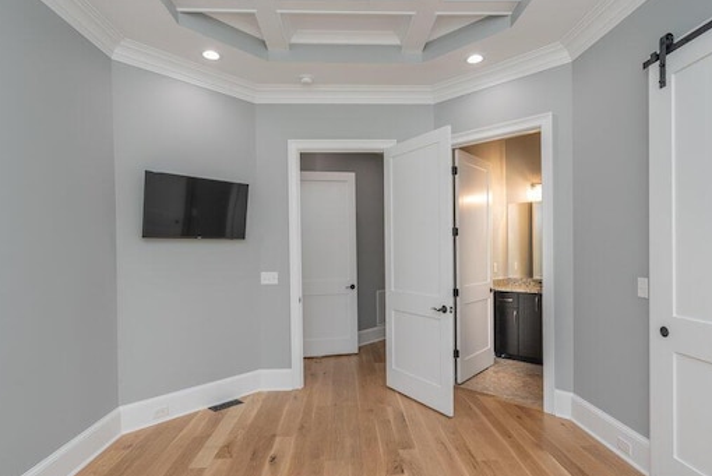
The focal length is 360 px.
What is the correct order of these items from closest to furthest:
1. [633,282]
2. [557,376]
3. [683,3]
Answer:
1. [683,3]
2. [633,282]
3. [557,376]

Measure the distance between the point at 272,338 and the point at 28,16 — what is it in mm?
2781

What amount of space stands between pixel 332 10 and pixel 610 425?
3.34 metres

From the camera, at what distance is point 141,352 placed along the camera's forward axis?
9.13ft

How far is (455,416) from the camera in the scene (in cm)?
283

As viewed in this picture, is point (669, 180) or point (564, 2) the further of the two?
point (564, 2)

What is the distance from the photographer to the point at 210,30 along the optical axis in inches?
105

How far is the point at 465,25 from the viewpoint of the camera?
2.72m

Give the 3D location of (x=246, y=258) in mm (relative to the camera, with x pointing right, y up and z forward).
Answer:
(-1005, -195, 3367)

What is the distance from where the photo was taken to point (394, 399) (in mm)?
3178

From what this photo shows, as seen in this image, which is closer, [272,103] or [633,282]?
[633,282]

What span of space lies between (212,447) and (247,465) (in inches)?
14.7

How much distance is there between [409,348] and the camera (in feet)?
10.6

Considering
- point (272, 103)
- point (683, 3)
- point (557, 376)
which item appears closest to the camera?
point (683, 3)

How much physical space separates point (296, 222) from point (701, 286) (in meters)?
2.91

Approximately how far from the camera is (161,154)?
2895 mm

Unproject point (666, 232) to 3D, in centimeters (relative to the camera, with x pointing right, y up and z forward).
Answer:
(166, 3, 184)

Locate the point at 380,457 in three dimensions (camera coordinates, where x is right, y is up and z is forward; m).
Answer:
(0.16, -1.42, 2.32)

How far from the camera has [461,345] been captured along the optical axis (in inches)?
137

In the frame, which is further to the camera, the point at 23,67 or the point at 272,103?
the point at 272,103

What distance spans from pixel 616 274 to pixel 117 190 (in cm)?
351

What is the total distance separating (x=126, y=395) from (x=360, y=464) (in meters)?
1.80

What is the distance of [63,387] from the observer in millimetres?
2192
